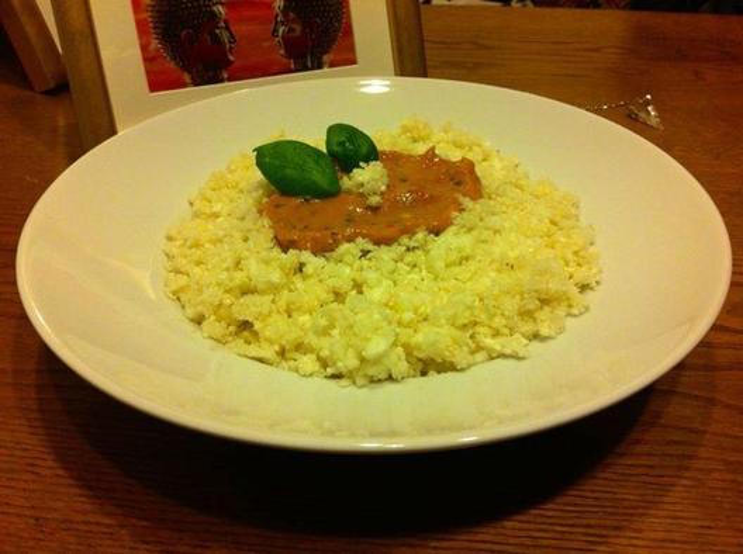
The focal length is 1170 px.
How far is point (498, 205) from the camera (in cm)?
52.4
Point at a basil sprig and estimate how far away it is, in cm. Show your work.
Pixel: (314, 162)
Endpoints: (262, 173), (376, 146)
Apparent span = √((376 - 262)² + (173 - 146)²) = 117 px
Physical span ≈ 5.1 cm
Depth = focal length × physical span / apparent span = 1170 × 5.1 / 117 = 51.0 cm
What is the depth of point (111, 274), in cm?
48.4
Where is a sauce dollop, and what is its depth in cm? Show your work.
Pixel: (382, 222)
Endpoints: (275, 234), (477, 177)
Apparent span = √((477 - 275)² + (234 - 177)²) = 210 px
Physical span ≈ 9.2 cm
Depth = focal length × physical span / apparent span = 1170 × 9.2 / 210 = 51.3 cm
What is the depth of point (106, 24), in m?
0.62
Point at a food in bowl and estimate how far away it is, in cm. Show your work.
Pixel: (384, 276)
Endpoints: (165, 280), (595, 255)
Apparent span = √((595 - 165)² + (280 - 255)²) = 431 px
Physical span ≈ 17.7 cm
Depth = focal length × physical span / apparent span = 1170 × 17.7 / 431 = 48.0 cm
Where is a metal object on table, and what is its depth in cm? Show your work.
Pixel: (635, 110)
Endpoints: (587, 106), (659, 114)
Apparent span = √((659 - 587)² + (114 - 106)²) = 72 px
Physical span ≈ 4.2 cm
Depth = focal length × physical span / apparent span = 1170 × 4.2 / 72 = 68.2 cm
